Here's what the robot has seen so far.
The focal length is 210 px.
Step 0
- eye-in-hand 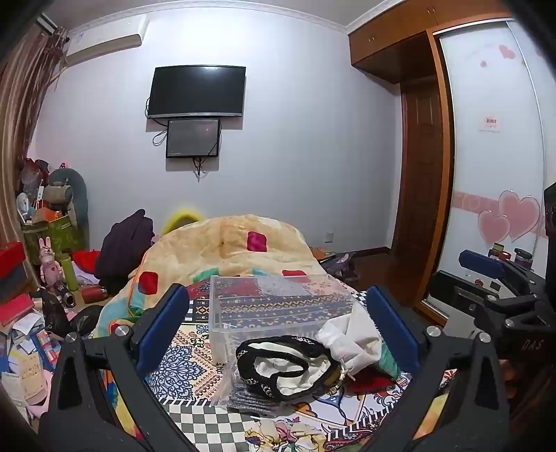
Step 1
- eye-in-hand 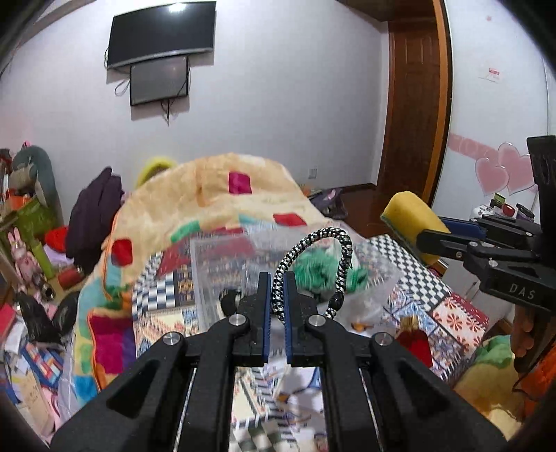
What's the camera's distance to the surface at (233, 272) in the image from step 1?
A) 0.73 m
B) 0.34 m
B
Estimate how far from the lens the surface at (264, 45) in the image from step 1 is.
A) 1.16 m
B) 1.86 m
A
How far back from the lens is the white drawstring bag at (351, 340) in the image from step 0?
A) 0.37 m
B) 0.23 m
B
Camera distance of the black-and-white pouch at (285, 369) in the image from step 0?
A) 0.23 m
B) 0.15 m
A
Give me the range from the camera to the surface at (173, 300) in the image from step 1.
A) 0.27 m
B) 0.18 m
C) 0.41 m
A
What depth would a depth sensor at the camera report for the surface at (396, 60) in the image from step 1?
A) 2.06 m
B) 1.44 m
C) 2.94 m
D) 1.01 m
B
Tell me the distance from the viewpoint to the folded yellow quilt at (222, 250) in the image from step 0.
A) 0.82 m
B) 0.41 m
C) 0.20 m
A
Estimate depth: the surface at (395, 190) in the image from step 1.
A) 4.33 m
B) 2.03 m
B
